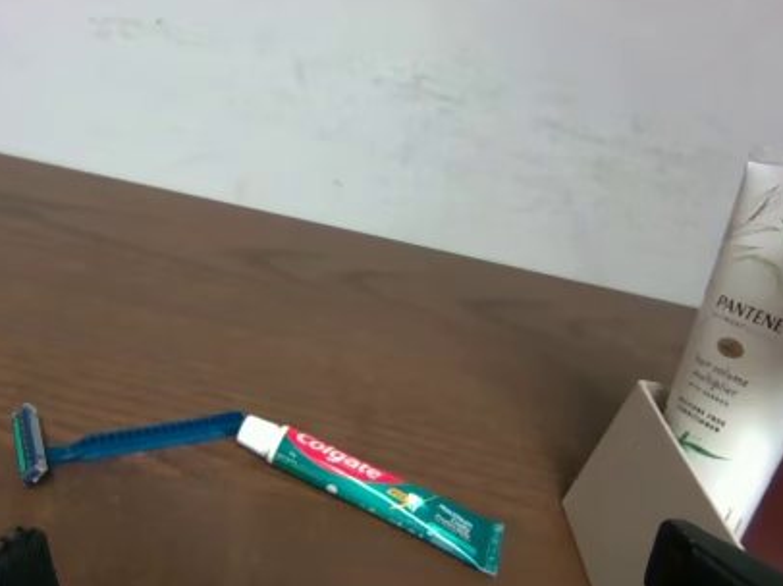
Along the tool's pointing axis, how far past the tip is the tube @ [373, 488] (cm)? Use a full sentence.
In the pointing direction, the distance still to close between the jaws and the tube @ [373, 488] is 17.9 cm.
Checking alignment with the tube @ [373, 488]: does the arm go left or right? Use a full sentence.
With the gripper as reference, the tube @ [373, 488] sits to the right.
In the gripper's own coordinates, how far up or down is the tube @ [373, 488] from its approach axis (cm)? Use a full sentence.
For the arm to point straight at the tube @ [373, 488], its up/down shift in gripper coordinates is 13.6 cm down.
